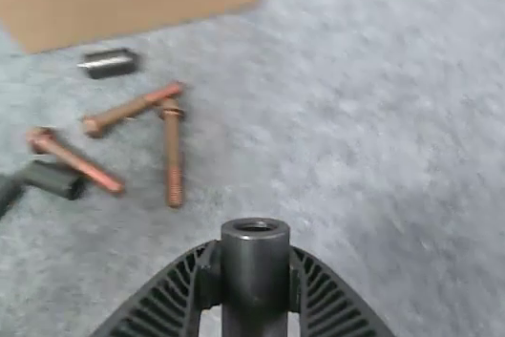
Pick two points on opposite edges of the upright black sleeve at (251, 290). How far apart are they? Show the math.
Physical span ~ 1.9 cm
Opposite edges: (220, 290), (289, 290)
Span in the image = 289 - 220 = 69 px
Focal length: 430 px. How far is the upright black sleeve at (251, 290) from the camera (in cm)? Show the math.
Distance from the camera = focal length * physical span / span in the image = 430 * 1.9 / 69 = 11.8 cm
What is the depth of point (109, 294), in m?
0.265
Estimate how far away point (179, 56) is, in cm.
32.9
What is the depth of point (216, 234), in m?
0.277
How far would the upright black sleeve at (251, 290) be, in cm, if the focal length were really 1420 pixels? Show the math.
Distance from the camera = focal length * physical span / span in the image = 1420 * 1.9 / 69 = 39.1 cm
